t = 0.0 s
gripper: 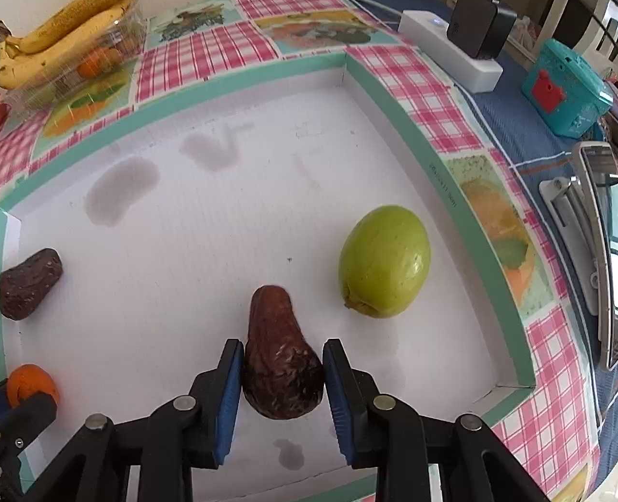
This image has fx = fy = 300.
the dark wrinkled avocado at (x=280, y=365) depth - 98 mm
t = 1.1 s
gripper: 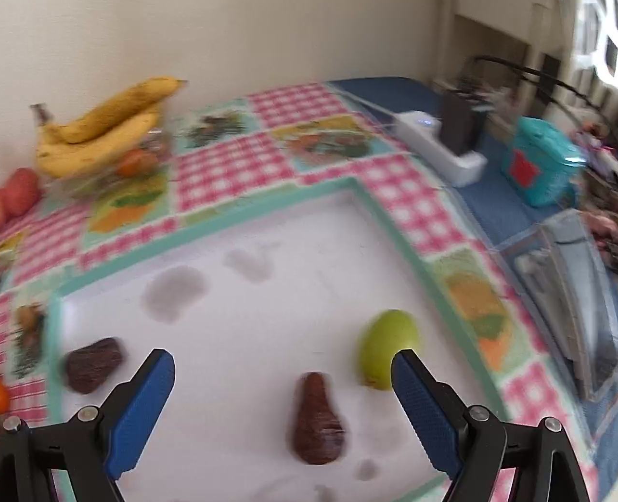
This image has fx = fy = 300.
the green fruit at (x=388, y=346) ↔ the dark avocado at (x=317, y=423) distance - 56 mm
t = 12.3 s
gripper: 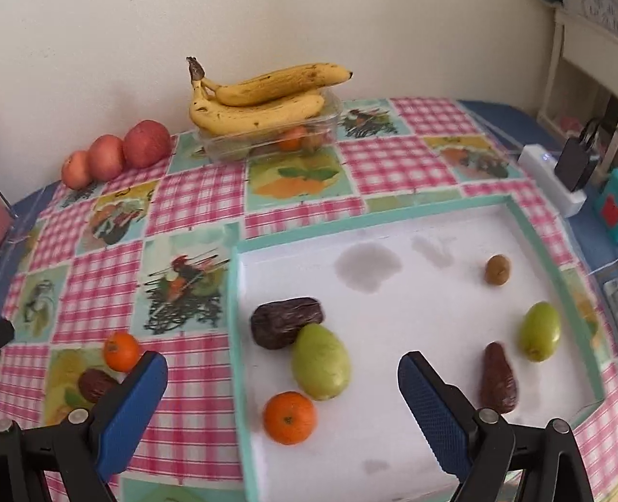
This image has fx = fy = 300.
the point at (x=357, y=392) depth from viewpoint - 189 mm
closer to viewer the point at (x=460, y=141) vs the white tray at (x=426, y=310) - the white tray at (x=426, y=310)
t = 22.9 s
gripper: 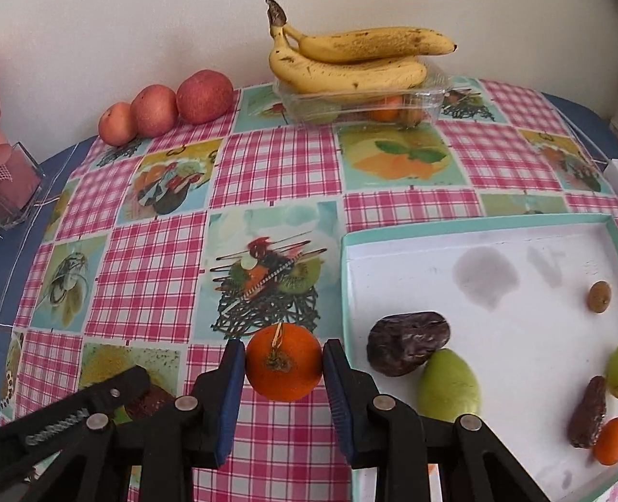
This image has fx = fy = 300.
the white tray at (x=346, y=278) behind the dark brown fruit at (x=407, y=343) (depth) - 32 mm
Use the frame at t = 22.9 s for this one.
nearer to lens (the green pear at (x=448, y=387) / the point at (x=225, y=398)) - the point at (x=225, y=398)
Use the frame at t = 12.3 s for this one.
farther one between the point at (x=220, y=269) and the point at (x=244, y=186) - the point at (x=244, y=186)
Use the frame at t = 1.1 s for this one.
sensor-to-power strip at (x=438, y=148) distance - 285 mm
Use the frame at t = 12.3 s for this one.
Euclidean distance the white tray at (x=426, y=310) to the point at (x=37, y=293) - 460 mm
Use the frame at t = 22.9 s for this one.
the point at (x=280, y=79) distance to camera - 261 mm
